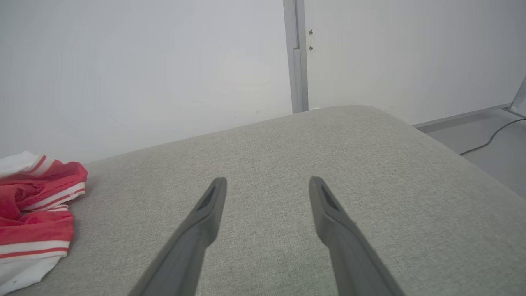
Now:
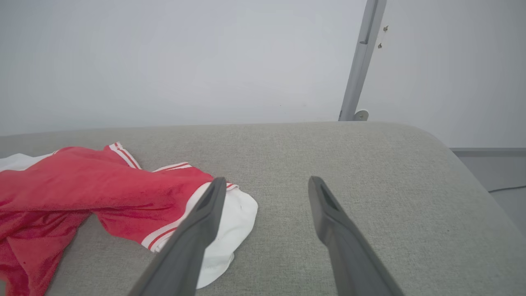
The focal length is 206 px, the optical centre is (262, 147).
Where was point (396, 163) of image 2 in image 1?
[338, 132]
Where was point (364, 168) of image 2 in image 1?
[309, 142]
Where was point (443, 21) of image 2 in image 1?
[357, 17]
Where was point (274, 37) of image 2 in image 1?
[213, 54]
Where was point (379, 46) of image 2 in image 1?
[310, 48]
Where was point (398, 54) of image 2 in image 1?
[329, 52]
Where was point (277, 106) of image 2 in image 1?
[232, 118]
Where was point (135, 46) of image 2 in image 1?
[82, 85]
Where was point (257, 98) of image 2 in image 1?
[212, 114]
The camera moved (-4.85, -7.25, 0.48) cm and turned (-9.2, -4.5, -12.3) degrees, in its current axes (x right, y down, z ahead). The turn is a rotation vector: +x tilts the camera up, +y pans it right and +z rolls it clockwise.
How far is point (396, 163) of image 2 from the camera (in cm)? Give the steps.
Same point in image 1: (338, 132)
Lens distortion: small
Without the rotation = (338, 132) rotated by (9.2, 4.5, 12.3) degrees = (364, 117)
Shift in y = 117 - 163 = -46 px
Pixels from centre = 117 - 147 = -30 px
Depth = (focal length * move down - pixels from centre * move ahead) / shift = (206 * (-7.25) - (-30) * 0.48) / (-46) = (-1493.5 - (-14.4)) / (-46) = -1479.1 / (-46) = 32.2 cm
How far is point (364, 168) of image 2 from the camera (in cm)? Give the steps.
Same point in image 1: (309, 142)
Lens distortion: small
Without the rotation = (309, 142) rotated by (9.2, 4.5, 12.3) degrees = (331, 121)
Shift in y = 121 - 168 = -47 px
Pixels from centre = 121 - 147 = -26 px
Depth = (focal length * move down - pixels from centre * move ahead) / shift = (206 * (-7.25) - (-26) * 0.48) / (-47) = (-1493.5 - (-12.48)) / (-47) = -1481.02 / (-47) = 31.5 cm
